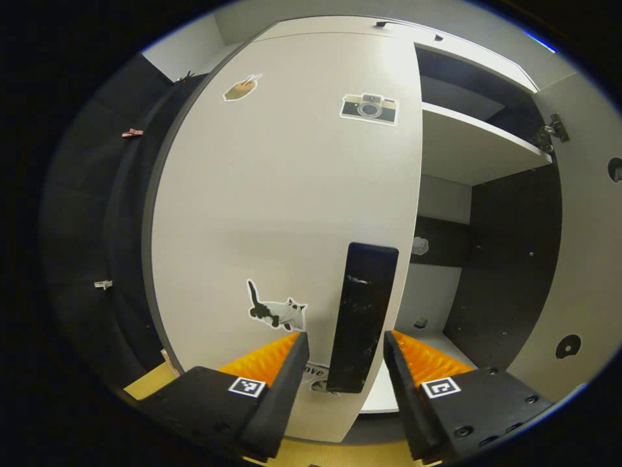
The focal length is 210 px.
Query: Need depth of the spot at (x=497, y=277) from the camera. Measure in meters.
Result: 0.25 m
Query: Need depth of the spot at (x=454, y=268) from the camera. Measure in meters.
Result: 0.39 m
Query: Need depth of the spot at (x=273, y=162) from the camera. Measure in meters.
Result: 0.15 m
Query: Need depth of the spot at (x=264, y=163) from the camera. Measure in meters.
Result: 0.15 m
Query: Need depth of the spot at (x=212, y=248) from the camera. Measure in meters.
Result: 0.16 m
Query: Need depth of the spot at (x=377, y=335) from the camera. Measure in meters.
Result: 0.11 m
